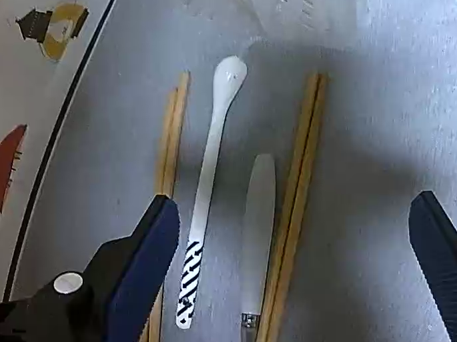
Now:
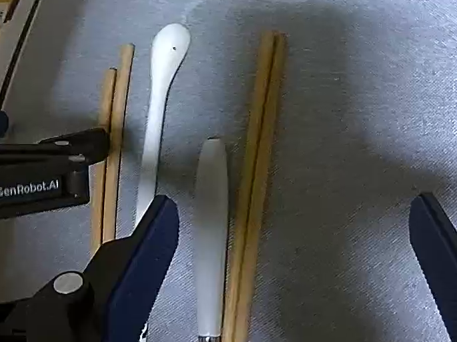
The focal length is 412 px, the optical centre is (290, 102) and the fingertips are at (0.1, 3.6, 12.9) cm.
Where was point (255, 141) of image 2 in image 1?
[300, 158]
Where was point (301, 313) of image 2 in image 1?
[329, 298]
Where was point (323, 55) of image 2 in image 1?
[356, 92]
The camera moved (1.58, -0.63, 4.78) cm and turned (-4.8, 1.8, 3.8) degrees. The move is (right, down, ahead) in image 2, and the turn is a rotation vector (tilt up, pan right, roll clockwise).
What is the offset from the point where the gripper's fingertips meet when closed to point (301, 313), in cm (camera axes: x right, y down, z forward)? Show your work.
In image 1: (329, 298)
Lens distortion: large, but it has little effect on this depth
With the camera's turn undone = (329, 298) rotated by (4.8, -1.8, -3.8) degrees = (326, 254)
Disparity in y = 254 − 313 = -59 px
Pixels from centre = 254 − 102 = 152 px
Depth = (focal length × move down − pixels from centre × move ahead) / disparity = (412 × (-0.63) − 152 × 4.78) / (-59) = (-259.56 − 726.56) / (-59) = -986.12 / (-59) = 16.7 cm
Right of the camera ≈ 0.5 cm
Down from the camera ≈ 9.5 cm
Offset = (right, down, depth) − fingertips = (0.5, 9.5, 16.7) − (0.1, 3.6, 12.9) = (0.4, 5.9, 3.8) cm
Between the fingers? no
